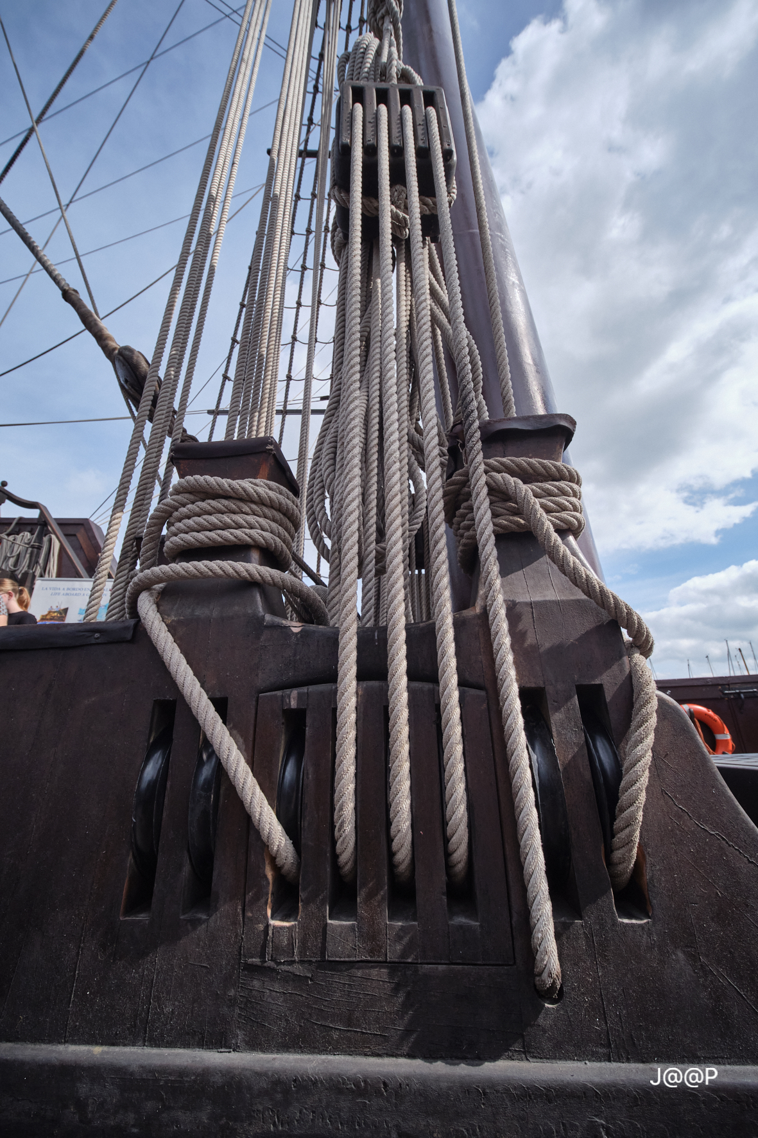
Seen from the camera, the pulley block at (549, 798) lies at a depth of 105 cm.
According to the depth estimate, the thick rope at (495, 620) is 113 cm from the camera.
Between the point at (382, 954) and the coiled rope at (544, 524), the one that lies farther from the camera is the coiled rope at (544, 524).
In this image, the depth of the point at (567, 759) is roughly 107 cm.
